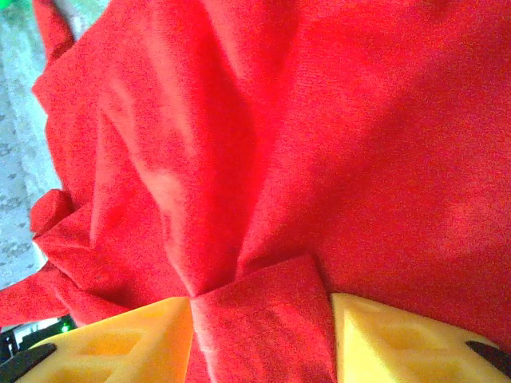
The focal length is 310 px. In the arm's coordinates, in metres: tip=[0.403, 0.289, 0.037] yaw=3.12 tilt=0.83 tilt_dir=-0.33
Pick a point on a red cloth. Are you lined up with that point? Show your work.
Red cloth: pixel (319, 144)
Going straight down, the gripper lands at: (260, 309)
Gap right in the picture ≈ 0.012 m
Gap up in the picture ≈ 0.049 m
Picture right, in the arm's axes = (cos(yaw), sin(yaw)) = (cos(3.12), sin(3.12)) = (-1.000, 0.022)
Picture up, in the arm's axes = (-sin(yaw), cos(yaw)) = (-0.022, -1.000)
Move = gap right × picture right + gap up × picture up = 0.012 × (-1.000, 0.022) + 0.049 × (-0.022, -1.000) = (-0.013, -0.049) m
Goal = tip + move = (0.403, 0.289) + (-0.013, -0.049) = (0.390, 0.240) m
Distance to move = √((-0.013)² + (-0.049)²) = 0.051 m
Lined up (within 0.02 m)? 0.051 ≥ 0.02, so no
